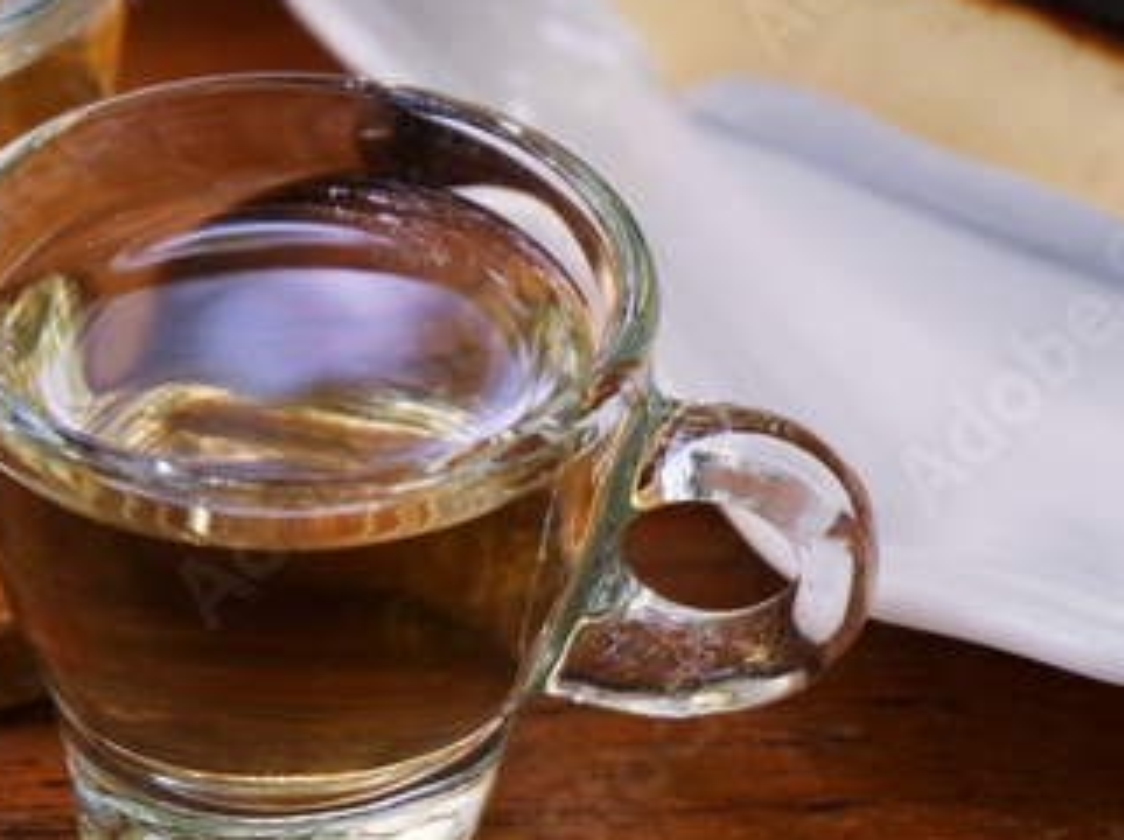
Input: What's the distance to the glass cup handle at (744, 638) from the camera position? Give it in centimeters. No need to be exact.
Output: About 37cm
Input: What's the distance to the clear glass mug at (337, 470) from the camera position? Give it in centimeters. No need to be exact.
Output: About 35cm
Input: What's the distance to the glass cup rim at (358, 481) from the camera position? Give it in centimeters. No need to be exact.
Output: About 34cm
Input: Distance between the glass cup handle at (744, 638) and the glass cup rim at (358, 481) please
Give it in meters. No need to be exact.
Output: About 0.05m
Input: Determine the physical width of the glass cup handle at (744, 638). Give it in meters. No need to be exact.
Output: About 0.02m
